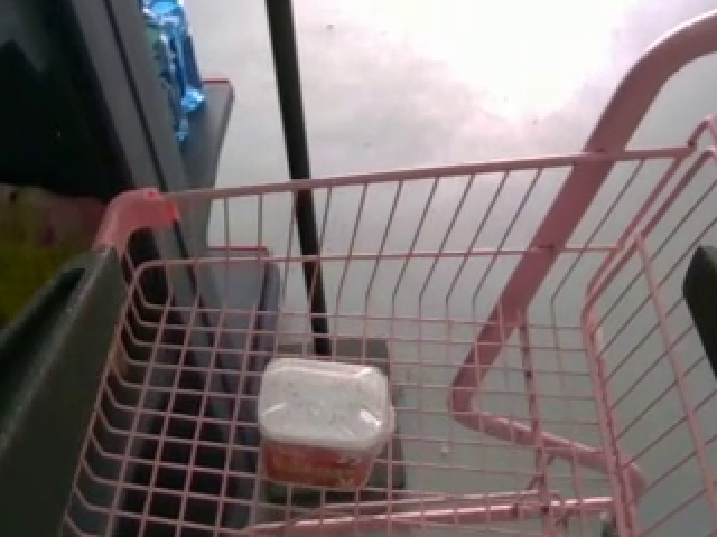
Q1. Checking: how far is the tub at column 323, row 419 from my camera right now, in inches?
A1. 18.9

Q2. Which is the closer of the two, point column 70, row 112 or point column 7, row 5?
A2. point column 7, row 5

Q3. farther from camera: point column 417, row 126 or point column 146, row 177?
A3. point column 417, row 126

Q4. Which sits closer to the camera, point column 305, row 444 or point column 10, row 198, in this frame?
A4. point column 305, row 444

